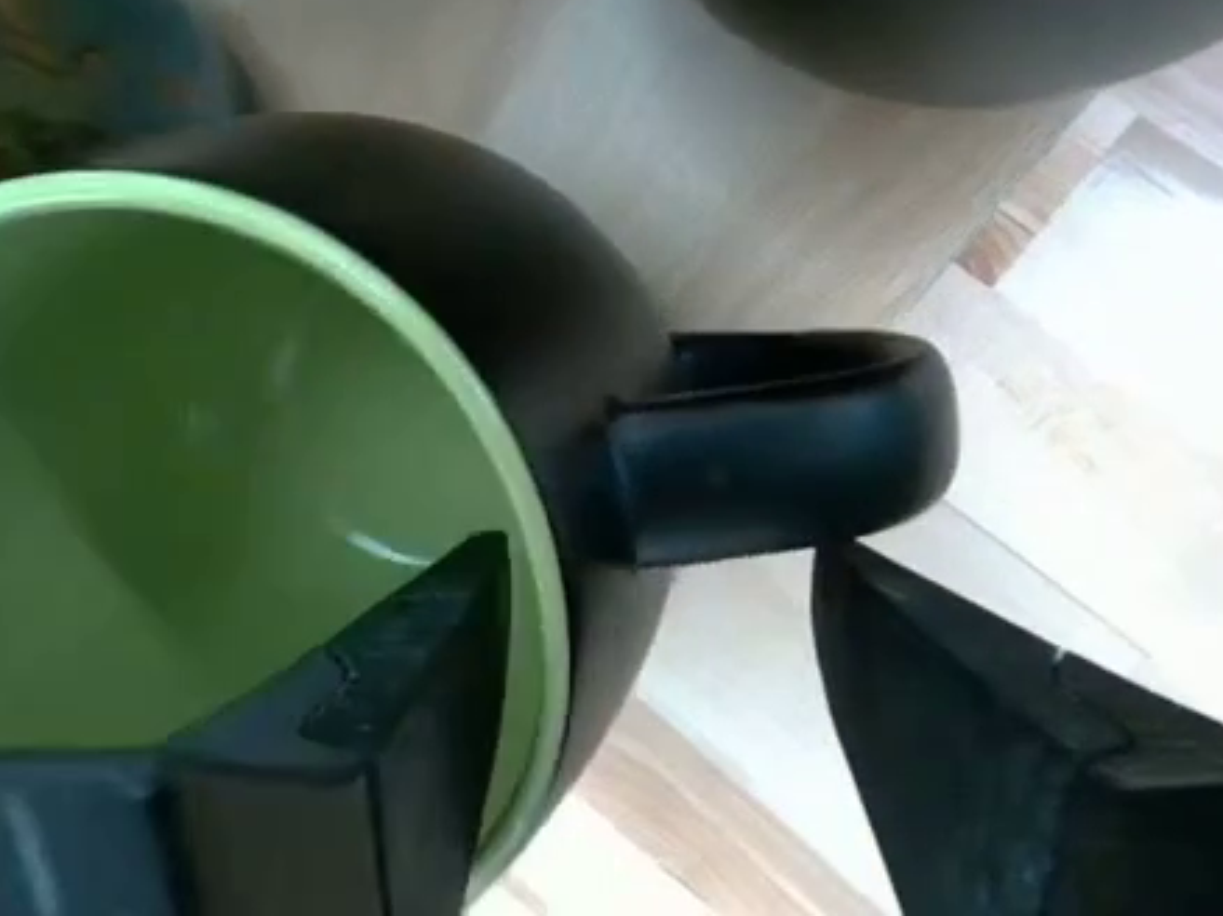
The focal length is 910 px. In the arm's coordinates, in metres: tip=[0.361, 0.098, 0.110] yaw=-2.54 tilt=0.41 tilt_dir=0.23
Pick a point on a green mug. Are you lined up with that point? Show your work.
Green mug: at (182, 473)
Going straight down, the gripper lands at: (678, 574)
Error right in the picture ≈ -0.085 m
Error up in the picture ≈ 0.001 m
Picture right, in the arm's axes = (cos(yaw), sin(yaw)) = (cos(-2.54), sin(-2.54)) = (-0.824, -0.566)
Picture up, in the arm's axes = (-sin(yaw), cos(yaw)) = (0.566, -0.824)
Move = error right × picture right + error up × picture up = -0.085 × (-0.824, -0.566) + 0.001 × (0.566, -0.824) = (0.071, 0.047) m
New position = tip + move = (0.361, 0.098) + (0.071, 0.047) = (0.432, 0.145) m
Length of the move = √(0.071² + 0.047²) = 0.085 m
Lined up (within 0.02 m)? 0.085 ≥ 0.02, so no
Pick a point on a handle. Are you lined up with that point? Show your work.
Handle: at (780, 437)
Going straight down, the gripper lands at: (678, 574)
Error right in the picture ≈ 0.015 m
Error up in the picture ≈ 0.022 m
Picture right, in the arm's axes = (cos(yaw), sin(yaw)) = (cos(-2.54), sin(-2.54)) = (-0.824, -0.566)
Picture up, in the arm's axes = (-sin(yaw), cos(yaw)) = (0.566, -0.824)
Move = error right × picture right + error up × picture up = 0.015 × (-0.824, -0.566) + 0.022 × (0.566, -0.824) = (0.000, -0.027) m
New position = tip + move = (0.361, 0.098) + (0.000, -0.027) = (0.361, 0.071) m
Length of the move = √(0.000² + (-0.027)²) = 0.027 m
Lined up (within 0.02 m)? 0.027 ≥ 0.02, so no
